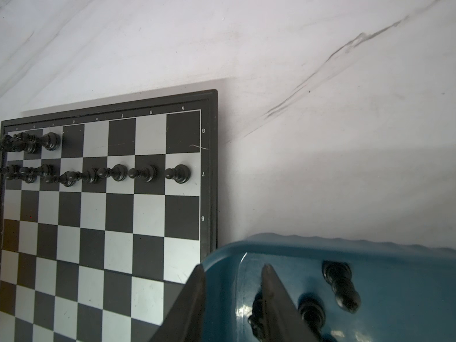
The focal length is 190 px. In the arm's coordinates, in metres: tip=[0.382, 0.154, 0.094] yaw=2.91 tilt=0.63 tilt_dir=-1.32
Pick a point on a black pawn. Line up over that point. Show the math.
Black pawn: pixel (179, 174)
Spot straight below the gripper: (258, 233)
Offset right in the image ≈ -0.060 m
Offset up in the image ≈ 0.047 m
Image right, in the arm's axes = (cos(yaw), sin(yaw)) = (cos(2.91), sin(2.91)) = (-0.973, 0.230)
Image up, in the arm's axes = (-sin(yaw), cos(yaw)) = (-0.230, -0.973)
Move = offset right · image right + offset up · image up = -0.060 · (-0.973, 0.230) + 0.047 · (-0.230, -0.973) = (0.048, -0.060) m
Target = tip + move = (0.382, 0.154) + (0.048, -0.060) = (0.430, 0.094) m
Distance to move = √(0.048² + (-0.060)²) = 0.077 m
Lined up to begin with (within 0.02 m)? 0.077 ≥ 0.02, so no
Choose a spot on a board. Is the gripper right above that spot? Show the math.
Board: pixel (100, 248)
Spot straight below the gripper: (258, 233)
Offset right in the image ≈ -0.159 m
Offset up in the image ≈ -0.021 m
Image right, in the arm's axes = (cos(yaw), sin(yaw)) = (cos(2.91), sin(2.91)) = (-0.973, 0.230)
Image up, in the arm's axes = (-sin(yaw), cos(yaw)) = (-0.230, -0.973)
Move = offset right · image right + offset up · image up = -0.159 · (-0.973, 0.230) + (-0.021) · (-0.230, -0.973) = (0.160, -0.016) m
Target = tip + move = (0.382, 0.154) + (0.160, -0.016) = (0.542, 0.138) m
Distance to move = √(0.160² + (-0.016)²) = 0.161 m
Lined up (within 0.02 m)? 0.161 ≥ 0.02, so no
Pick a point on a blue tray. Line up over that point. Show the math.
Blue tray: pixel (438, 297)
Spot straight below the gripper: (258, 233)
Offset right in the image ≈ 0.120 m
Offset up in the image ≈ -0.030 m
Image right, in the arm's axes = (cos(yaw), sin(yaw)) = (cos(2.91), sin(2.91)) = (-0.973, 0.230)
Image up, in the arm's axes = (-sin(yaw), cos(yaw)) = (-0.230, -0.973)
Move = offset right · image right + offset up · image up = 0.120 · (-0.973, 0.230) + (-0.030) · (-0.230, -0.973) = (-0.110, 0.057) m
Target = tip + move = (0.382, 0.154) + (-0.110, 0.057) = (0.272, 0.211) m
Distance to move = √((-0.110)² + 0.057²) = 0.124 m
Lined up to begin with (within 0.02 m)? 0.124 ≥ 0.02, so no
